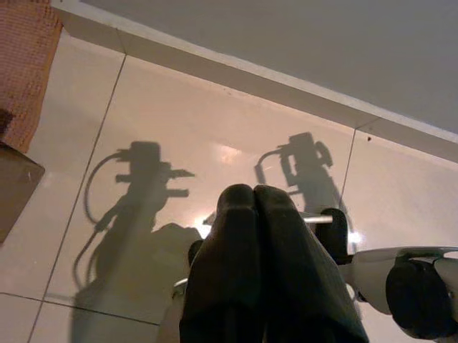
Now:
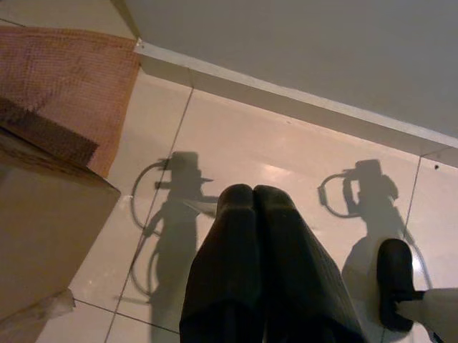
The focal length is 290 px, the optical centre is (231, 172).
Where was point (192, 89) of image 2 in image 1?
[125, 55]
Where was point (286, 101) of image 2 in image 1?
[224, 69]
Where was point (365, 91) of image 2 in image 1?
[300, 59]
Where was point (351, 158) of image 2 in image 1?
[291, 130]
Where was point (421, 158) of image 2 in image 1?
[355, 130]
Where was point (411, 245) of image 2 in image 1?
[346, 214]
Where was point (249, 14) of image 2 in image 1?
out of view
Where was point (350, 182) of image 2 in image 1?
[287, 156]
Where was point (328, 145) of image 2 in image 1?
[268, 117]
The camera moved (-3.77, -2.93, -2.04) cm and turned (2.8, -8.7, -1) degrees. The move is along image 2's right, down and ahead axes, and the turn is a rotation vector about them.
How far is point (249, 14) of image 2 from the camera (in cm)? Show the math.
In image 1: out of view, so can't triangulate
Estimated depth ≈ 42.0 cm
